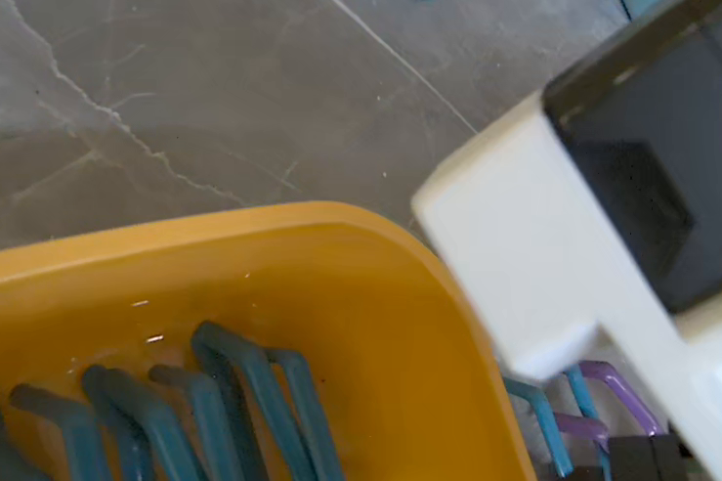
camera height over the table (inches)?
about 7.8 in
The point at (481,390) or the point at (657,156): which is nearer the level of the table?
the point at (481,390)
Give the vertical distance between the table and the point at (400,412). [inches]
about 1.1 in
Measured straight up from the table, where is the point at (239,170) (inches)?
about 0.0 in
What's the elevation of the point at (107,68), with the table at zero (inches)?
about 0.0 in
